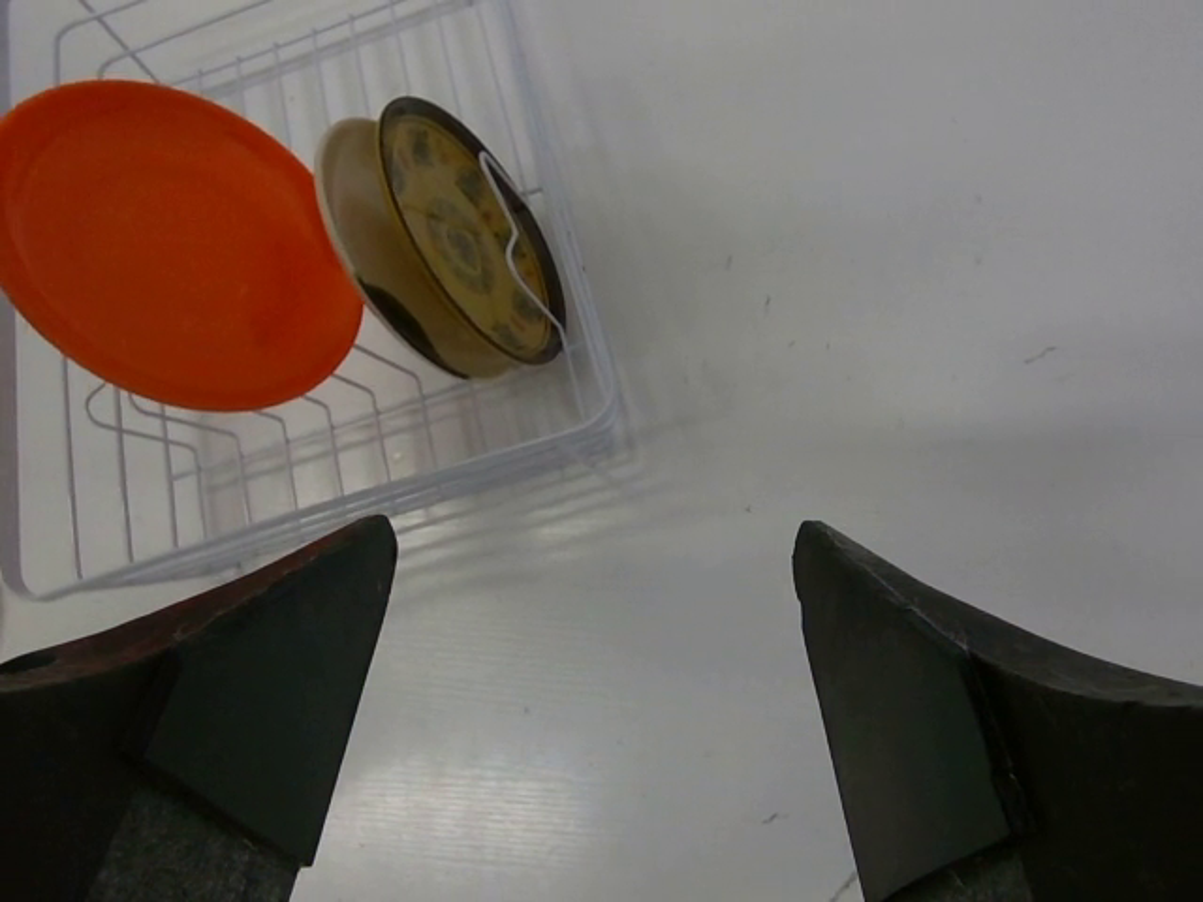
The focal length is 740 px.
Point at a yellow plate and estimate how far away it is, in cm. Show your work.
Pixel: (448, 211)
Opposite edges: (388, 106), (555, 356)
Size in pixels = √((555 − 388)² + (356 − 106)²) = 301 px
True size ≈ 14.8 cm
Distance = focal length × true size / size in pixels = 740 × 14.8 / 301 = 36.4 cm
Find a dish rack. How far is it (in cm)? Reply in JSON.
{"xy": [126, 489], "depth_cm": 47.2}
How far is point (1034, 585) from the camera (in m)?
0.37
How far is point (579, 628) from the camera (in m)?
0.40
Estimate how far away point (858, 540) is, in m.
0.39
